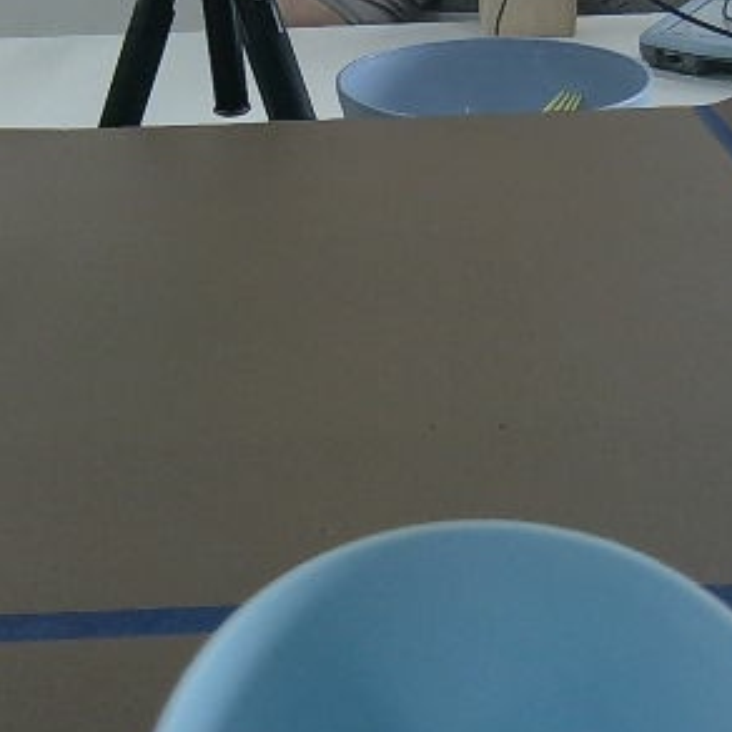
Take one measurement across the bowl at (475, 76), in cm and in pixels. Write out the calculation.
Actual size: about 19.7 cm
Edge pixels: (336, 80), (647, 70)
Size in the image = sqrt((647 - 336)^2 + (80 - 70)^2) = 311 px
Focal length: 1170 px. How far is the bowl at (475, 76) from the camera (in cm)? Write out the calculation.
Depth = focal length * actual size / size in the image = 1170 * 19.7 / 311 = 74.1 cm
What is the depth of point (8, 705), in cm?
26.3
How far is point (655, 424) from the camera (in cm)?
35.9
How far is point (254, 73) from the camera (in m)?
0.680
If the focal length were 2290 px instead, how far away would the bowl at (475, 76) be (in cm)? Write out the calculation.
Depth = focal length * actual size / size in the image = 2290 * 19.7 / 311 = 145.1 cm
